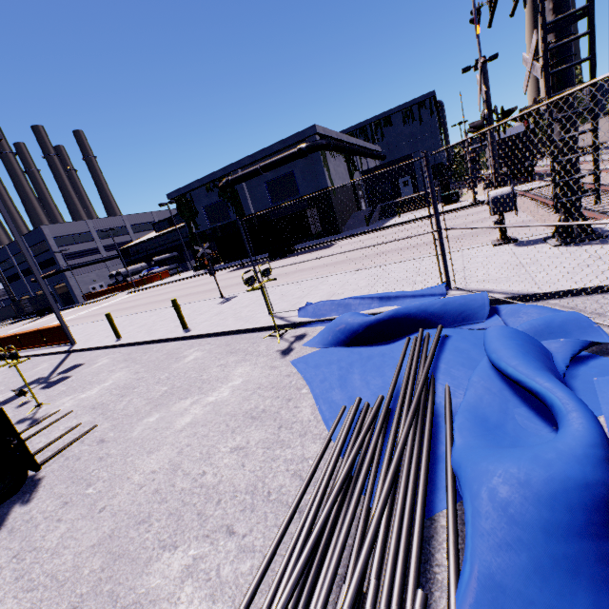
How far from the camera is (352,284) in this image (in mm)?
10289

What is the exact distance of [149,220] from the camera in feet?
244

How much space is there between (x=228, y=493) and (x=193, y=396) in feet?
9.77

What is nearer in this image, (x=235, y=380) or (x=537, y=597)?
(x=537, y=597)

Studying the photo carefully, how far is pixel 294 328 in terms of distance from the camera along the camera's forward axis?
8.21 meters

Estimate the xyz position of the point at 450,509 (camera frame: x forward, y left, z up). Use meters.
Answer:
(2.43, -1.17, -1.64)

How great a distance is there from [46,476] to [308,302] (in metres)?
7.13

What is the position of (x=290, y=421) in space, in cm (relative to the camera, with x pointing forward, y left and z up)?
(443, 20, -169)

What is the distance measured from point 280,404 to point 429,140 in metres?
59.5

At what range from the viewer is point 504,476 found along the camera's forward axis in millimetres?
2137

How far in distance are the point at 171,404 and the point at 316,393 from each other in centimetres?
314

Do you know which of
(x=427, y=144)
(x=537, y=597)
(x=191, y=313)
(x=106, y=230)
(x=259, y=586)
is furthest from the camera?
(x=427, y=144)

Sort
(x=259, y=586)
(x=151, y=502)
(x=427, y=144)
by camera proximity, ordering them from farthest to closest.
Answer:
(x=427, y=144), (x=151, y=502), (x=259, y=586)

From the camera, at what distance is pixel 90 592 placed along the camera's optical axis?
284 centimetres

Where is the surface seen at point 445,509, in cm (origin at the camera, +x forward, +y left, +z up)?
(262, -121, -176)

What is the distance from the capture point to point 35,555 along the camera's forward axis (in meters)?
3.45

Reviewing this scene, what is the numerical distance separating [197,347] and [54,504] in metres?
5.18

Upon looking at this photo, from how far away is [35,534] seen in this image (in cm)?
376

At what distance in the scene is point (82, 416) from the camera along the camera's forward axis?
679 cm

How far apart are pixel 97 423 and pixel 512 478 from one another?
708 centimetres

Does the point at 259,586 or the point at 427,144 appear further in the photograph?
the point at 427,144

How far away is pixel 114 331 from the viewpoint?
43.3 feet

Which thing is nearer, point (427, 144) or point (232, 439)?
point (232, 439)
